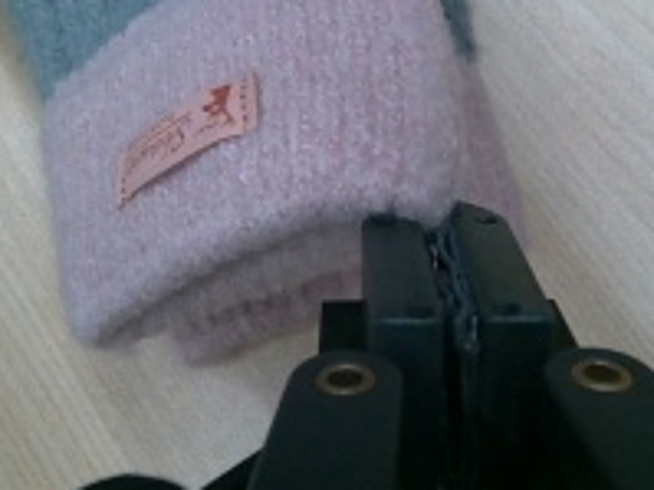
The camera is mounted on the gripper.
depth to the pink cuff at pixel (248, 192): 107 millimetres
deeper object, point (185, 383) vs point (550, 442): point (185, 383)
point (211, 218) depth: 121 millimetres
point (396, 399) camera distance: 67 millimetres
